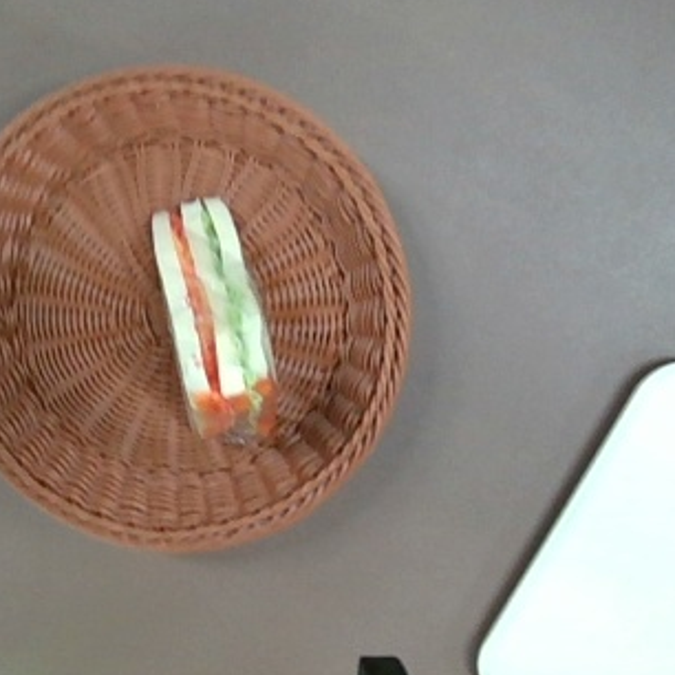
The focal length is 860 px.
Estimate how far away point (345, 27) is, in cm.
52.0
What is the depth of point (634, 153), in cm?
51.5
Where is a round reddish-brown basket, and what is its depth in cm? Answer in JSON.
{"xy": [54, 340], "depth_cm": 57.0}
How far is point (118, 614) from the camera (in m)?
0.623
